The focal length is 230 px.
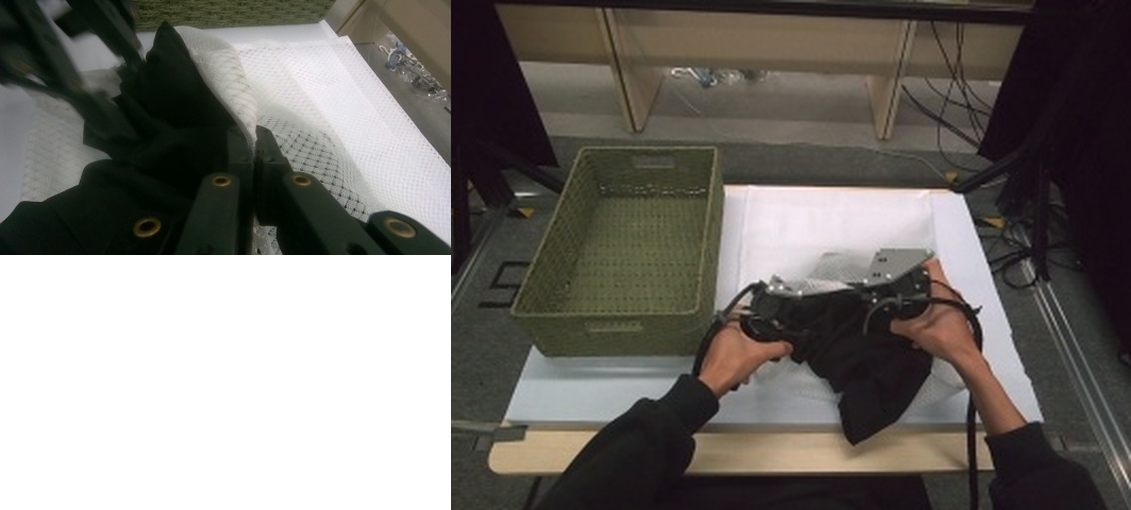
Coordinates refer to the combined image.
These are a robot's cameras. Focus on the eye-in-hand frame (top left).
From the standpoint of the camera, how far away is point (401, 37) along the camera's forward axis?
131.3 centimetres

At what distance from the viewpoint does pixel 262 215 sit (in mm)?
77

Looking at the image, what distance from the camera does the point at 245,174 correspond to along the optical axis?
0.076 metres

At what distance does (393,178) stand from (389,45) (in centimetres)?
177.2

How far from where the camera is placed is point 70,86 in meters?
0.126

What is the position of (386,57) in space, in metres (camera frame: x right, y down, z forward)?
(1.155, -0.496, 1.639)

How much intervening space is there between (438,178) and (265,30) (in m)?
0.306

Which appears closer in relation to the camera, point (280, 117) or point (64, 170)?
point (64, 170)

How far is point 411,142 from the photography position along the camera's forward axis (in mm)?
315

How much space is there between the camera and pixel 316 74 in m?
0.325

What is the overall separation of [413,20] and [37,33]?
166.0 cm

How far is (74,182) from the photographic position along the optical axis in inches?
6.98

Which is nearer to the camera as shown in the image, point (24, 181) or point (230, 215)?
point (230, 215)

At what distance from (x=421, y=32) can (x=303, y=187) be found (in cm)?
163.2

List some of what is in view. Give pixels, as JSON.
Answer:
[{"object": "garment", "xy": [172, 118]}, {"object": "mesh bag", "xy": [320, 107]}]

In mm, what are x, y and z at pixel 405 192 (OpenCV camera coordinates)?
(215, 77, 273)

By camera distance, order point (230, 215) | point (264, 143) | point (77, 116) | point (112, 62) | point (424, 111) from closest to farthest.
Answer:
1. point (230, 215)
2. point (264, 143)
3. point (77, 116)
4. point (112, 62)
5. point (424, 111)

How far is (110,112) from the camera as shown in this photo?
5.35 inches
